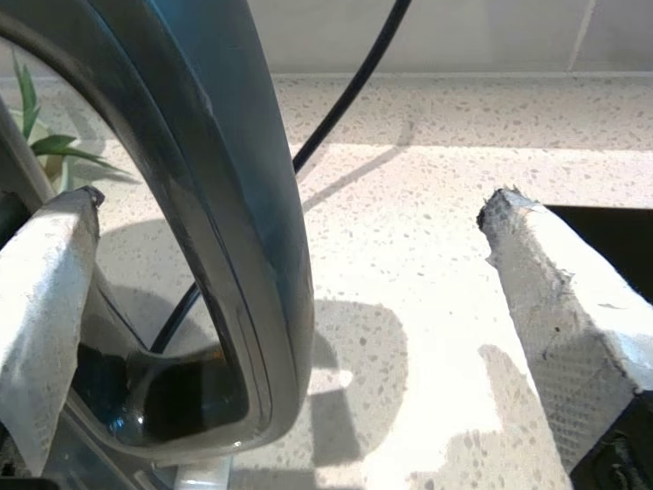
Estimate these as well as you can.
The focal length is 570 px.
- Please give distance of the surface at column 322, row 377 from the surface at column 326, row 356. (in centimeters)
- 1.1 cm
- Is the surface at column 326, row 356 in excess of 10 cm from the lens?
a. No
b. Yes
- b
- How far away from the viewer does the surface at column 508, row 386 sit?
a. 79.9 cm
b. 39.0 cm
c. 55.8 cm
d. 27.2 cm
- d
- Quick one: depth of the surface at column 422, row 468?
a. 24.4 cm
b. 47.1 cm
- a
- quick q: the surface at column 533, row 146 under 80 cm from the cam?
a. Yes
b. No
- a
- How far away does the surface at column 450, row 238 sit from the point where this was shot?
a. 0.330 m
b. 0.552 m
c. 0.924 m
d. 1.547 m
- a
